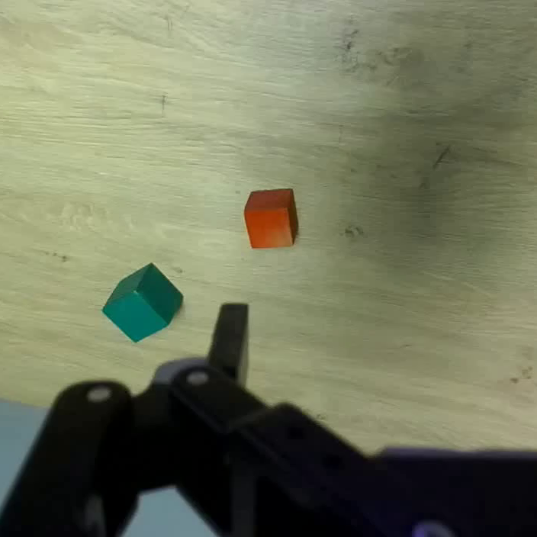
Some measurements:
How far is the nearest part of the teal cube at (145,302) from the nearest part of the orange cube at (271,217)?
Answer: 11.8 centimeters
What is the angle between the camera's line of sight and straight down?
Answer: 36°
